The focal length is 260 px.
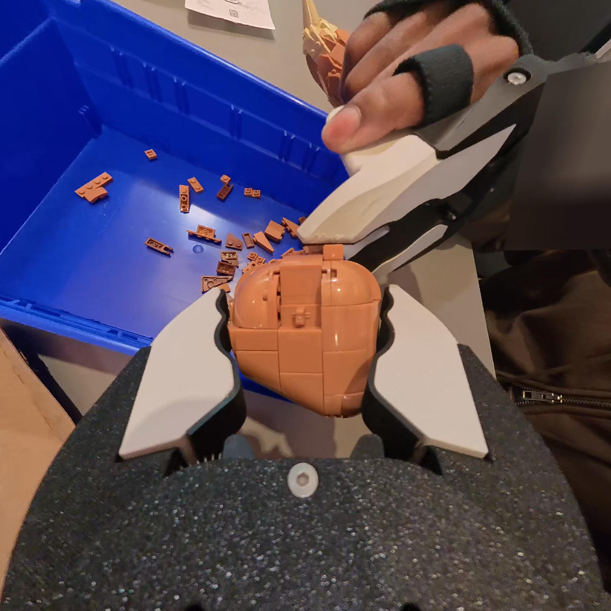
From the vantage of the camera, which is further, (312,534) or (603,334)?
(603,334)

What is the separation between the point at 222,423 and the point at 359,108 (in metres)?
0.117

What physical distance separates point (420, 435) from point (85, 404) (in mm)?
240

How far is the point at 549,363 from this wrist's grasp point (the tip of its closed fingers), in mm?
299

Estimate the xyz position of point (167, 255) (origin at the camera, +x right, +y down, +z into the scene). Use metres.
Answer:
(-0.127, -0.046, 0.236)

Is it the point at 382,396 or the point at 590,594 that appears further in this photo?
the point at 382,396

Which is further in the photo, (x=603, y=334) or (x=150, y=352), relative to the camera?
(x=603, y=334)

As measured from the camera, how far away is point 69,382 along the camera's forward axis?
19.6cm

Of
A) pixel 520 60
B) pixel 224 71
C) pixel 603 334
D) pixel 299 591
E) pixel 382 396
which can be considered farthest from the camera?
pixel 603 334

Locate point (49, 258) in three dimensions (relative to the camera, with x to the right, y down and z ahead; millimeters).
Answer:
(-210, -39, 210)

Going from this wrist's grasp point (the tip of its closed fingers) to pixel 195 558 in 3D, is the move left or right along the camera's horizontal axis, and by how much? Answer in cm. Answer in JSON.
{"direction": "left", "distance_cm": 1.6}

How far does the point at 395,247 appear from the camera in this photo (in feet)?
0.497

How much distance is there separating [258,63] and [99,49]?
207 mm

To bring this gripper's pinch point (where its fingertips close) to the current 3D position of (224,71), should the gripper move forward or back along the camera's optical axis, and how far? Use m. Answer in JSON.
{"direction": "forward", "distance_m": 0.045}

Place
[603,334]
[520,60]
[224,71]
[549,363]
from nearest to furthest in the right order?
[520,60] < [224,71] < [603,334] < [549,363]

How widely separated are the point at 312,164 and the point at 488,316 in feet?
1.001

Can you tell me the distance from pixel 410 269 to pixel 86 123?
0.361 metres

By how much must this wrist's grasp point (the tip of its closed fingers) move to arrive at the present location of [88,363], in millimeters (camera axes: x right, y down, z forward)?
(-170, 55, 58)

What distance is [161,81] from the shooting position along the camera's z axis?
0.207 metres

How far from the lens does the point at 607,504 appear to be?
8.91 inches

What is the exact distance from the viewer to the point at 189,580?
0.126 ft

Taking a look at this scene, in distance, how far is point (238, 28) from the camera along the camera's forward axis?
13.48 inches

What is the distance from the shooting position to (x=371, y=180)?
0.093 m

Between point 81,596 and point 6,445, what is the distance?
0.735 feet

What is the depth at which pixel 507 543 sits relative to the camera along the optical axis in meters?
0.042

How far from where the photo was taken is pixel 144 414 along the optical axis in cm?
6.6

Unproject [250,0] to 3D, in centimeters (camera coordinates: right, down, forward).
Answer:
(-7.4, -41.1, 34.5)
